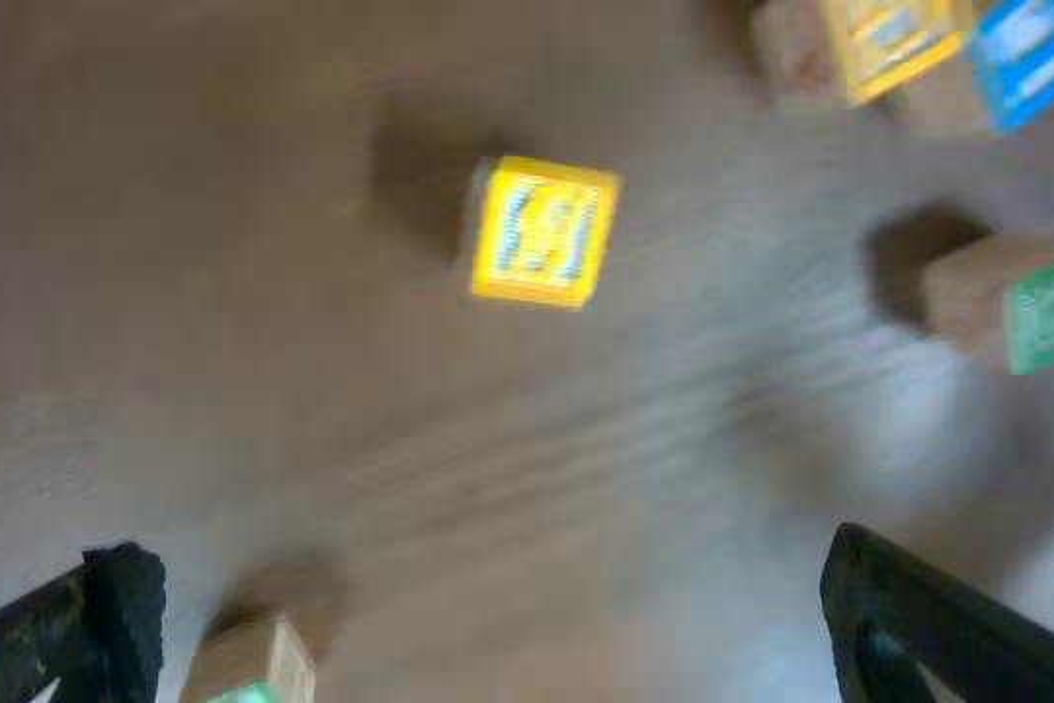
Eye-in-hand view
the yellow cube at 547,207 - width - 0.032 m
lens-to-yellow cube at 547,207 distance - 0.151 m
